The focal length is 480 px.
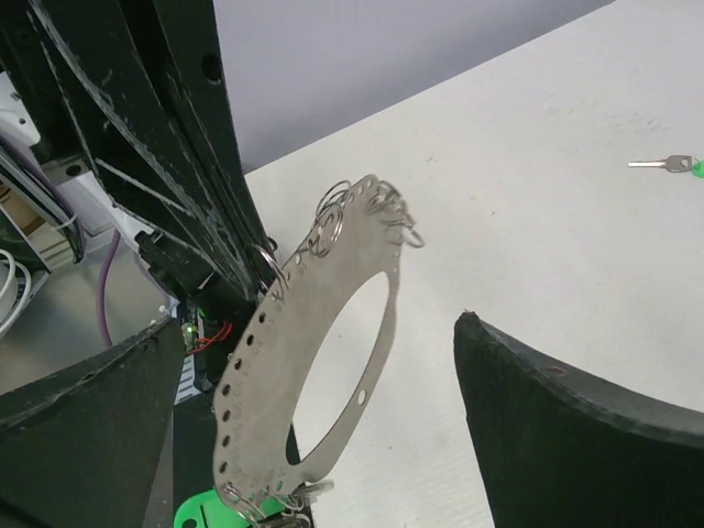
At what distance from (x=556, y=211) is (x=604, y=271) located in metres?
0.087

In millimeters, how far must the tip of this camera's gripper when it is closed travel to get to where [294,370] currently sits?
26

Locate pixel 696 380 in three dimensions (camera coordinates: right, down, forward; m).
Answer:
(0.253, 0.086, 0.363)

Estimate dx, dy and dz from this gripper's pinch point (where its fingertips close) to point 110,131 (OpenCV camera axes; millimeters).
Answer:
(-79, -69, 22)

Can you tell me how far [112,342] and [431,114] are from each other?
1.739 feet

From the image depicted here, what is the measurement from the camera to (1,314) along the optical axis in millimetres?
639

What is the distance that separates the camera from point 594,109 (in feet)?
1.919

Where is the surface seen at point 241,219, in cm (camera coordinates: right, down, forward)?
(-3.9, -1.6, 16.6)

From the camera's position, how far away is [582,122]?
576 millimetres

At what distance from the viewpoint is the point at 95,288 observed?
26.37 inches

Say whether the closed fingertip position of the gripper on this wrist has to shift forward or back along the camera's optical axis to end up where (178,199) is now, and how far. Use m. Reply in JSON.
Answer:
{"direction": "forward", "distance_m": 0.022}

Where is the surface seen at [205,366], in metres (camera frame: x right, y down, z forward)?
(-0.162, 0.113, 0.510)

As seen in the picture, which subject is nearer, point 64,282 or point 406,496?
point 406,496

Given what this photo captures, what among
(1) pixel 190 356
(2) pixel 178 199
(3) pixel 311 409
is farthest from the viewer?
(1) pixel 190 356

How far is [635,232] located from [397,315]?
0.235 m

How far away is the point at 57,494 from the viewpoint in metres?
0.075

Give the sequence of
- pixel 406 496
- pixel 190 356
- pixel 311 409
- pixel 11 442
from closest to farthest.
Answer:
pixel 11 442 < pixel 406 496 < pixel 311 409 < pixel 190 356

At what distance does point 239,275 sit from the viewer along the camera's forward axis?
0.171 meters

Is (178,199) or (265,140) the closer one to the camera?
(178,199)

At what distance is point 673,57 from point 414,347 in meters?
0.491

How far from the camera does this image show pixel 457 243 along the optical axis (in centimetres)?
51.6

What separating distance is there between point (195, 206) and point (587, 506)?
135 mm

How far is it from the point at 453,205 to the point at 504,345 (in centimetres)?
45.5

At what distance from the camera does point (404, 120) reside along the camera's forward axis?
69.5 cm

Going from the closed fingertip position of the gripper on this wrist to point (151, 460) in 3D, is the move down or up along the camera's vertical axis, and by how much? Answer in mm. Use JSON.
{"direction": "down", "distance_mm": 31}

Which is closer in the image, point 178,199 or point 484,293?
point 178,199

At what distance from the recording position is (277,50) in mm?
680
